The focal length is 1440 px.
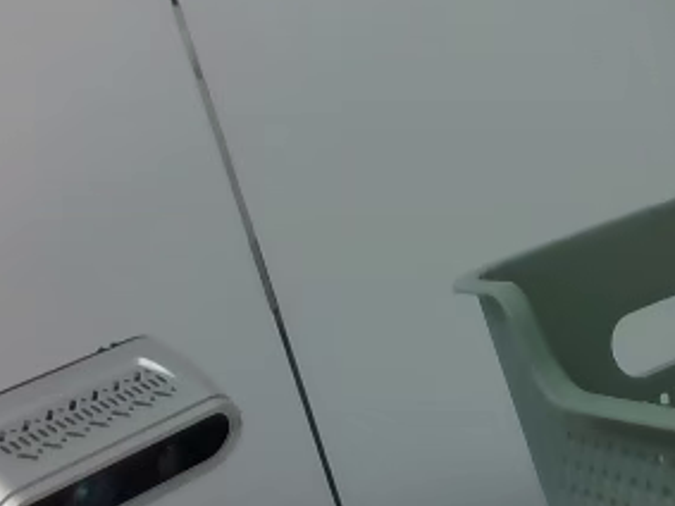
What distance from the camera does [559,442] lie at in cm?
45.3

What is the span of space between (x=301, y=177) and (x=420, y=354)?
0.433ft

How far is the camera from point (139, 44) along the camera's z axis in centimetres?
85.7

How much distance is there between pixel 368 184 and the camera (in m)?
0.88

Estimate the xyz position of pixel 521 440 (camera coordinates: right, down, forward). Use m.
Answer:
(0.116, 0.120, 0.911)

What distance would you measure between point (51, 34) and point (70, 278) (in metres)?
0.14

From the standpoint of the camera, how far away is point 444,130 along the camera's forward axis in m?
0.89

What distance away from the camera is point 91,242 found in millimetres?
862

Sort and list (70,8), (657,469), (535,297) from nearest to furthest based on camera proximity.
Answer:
(657,469)
(535,297)
(70,8)

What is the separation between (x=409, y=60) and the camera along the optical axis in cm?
88.0

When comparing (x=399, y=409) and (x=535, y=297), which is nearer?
(x=535, y=297)

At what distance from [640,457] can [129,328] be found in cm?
51.1

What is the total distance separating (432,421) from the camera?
902 millimetres

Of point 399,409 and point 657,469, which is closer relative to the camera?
point 657,469

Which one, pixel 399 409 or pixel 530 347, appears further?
pixel 399 409

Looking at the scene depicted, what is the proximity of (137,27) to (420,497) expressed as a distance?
1.089ft

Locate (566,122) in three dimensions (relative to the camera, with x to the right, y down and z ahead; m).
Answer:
(0.143, -0.082, 0.897)

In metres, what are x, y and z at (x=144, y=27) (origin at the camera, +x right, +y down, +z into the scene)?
(-0.110, -0.130, 0.856)

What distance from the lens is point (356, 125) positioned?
2.883ft

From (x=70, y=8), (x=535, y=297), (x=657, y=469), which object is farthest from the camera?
(x=70, y=8)

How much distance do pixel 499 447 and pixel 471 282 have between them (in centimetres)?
43.6

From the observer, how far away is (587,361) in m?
0.55

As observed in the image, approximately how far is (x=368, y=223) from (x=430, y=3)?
0.14 metres
